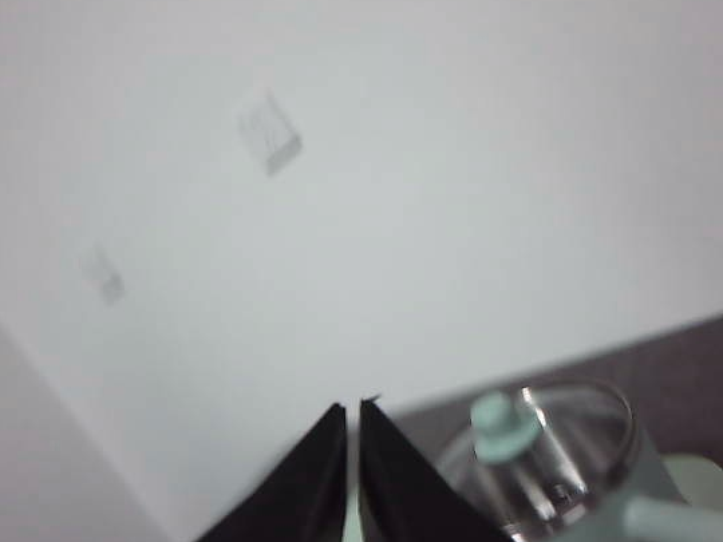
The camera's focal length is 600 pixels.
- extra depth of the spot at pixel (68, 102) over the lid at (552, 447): 532 mm
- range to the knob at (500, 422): 396 mm
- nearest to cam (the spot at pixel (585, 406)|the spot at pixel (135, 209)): the spot at pixel (585, 406)
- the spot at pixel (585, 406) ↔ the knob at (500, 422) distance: 73 mm
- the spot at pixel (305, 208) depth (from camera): 879 mm
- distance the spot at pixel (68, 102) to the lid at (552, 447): 895 mm
